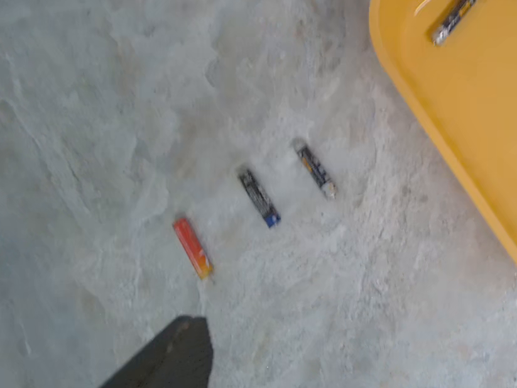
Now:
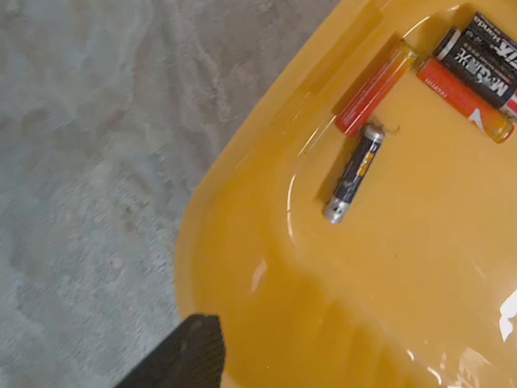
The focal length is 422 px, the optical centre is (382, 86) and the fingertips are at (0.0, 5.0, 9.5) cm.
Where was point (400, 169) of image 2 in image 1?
[482, 23]
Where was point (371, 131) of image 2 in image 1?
out of view
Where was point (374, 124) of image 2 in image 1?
out of view
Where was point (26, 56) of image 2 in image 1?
out of view
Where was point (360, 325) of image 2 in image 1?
[440, 119]
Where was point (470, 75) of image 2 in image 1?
out of view
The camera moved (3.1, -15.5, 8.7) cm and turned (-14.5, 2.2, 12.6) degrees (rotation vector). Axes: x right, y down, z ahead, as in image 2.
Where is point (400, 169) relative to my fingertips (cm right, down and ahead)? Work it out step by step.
Same point in image 1: (482, 23)
Lens distortion: small
With the camera's turn undone = (482, 23) rotated by (14.5, -2.2, -12.6) degrees = (443, -112)
Parallax in y = -112 - 169 = -281 px
Pixels from centre = -112 - 86 = -198 px
Depth = (focal length × move down - pixels from centre × move ahead) / parallax = (422 × (-15.5) - (-198) × 8.7) / (-281) = (-6541 - (-1722.6)) / (-281) = -4818.4 / (-281) = 17.1 cm
Right of the camera ≈ 0.7 cm
Down from the camera ≈ 3.2 cm
From the fingertips = (right, down, depth) - fingertips = (0.7, 3.2, 17.1) - (0.0, 5.0, 9.5) = (0.7, -1.8, 7.6) cm
Between the fingers? no
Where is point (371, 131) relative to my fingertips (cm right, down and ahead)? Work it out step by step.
Same point in image 1: out of view, so can't triangulate
Estimated depth ≈ 17.1 cm
Right of the camera = (x - centre x) × depth / focal length = (371 - 382) × 17.1 / 422 = -0.4 cm
Down from the camera = (y - centre y) × depth / focal length = (131 - 86) × 17.1 / 422 = 1.8 cm
From the fingertips = (right, down, depth) - fingertips = (-0.4, 1.8, 17.1) - (0.0, 5.0, 9.5) = (-0.4, -3.2, 7.6) cm
Between the fingers? no
